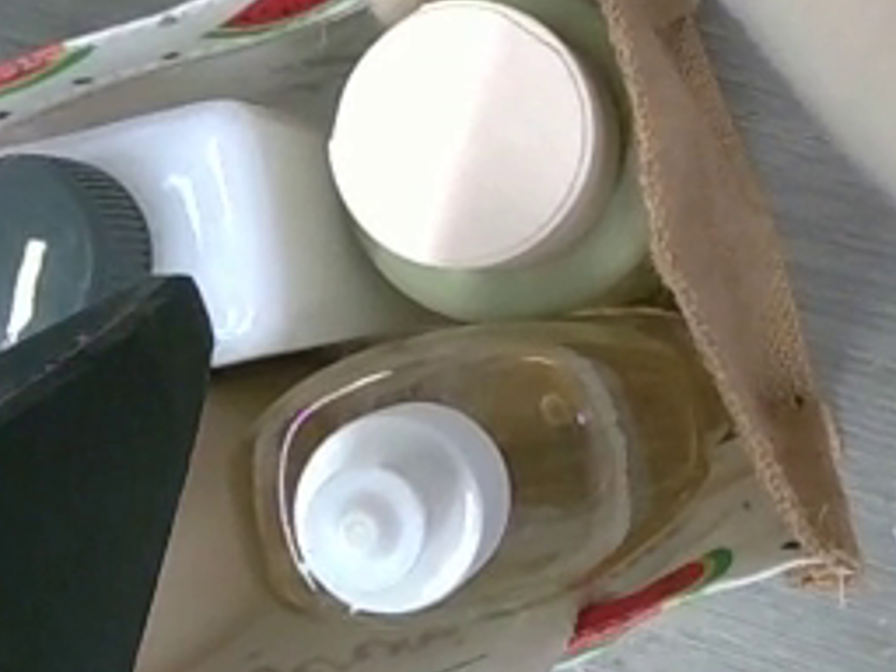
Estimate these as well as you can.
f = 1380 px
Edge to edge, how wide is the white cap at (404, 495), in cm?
3.4
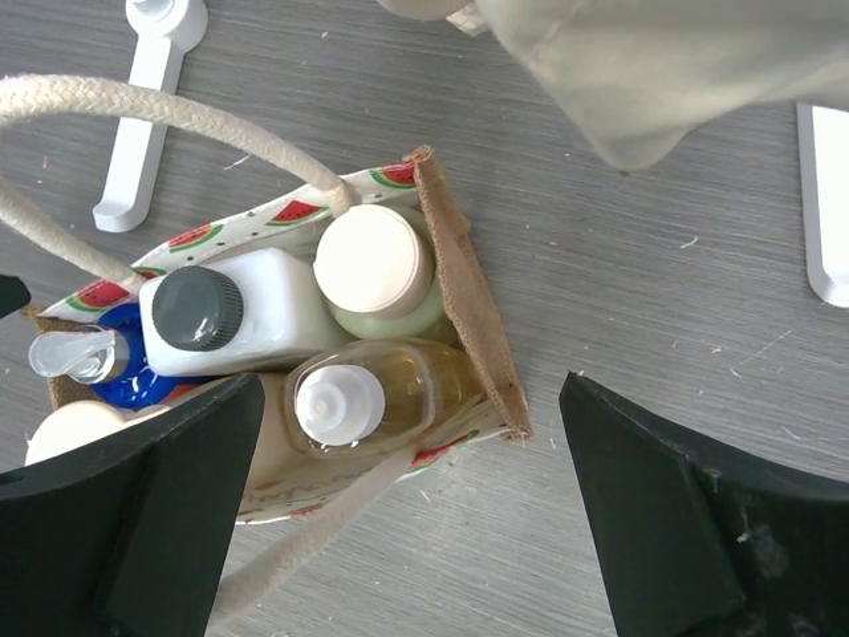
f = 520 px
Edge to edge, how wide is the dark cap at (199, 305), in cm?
3.7
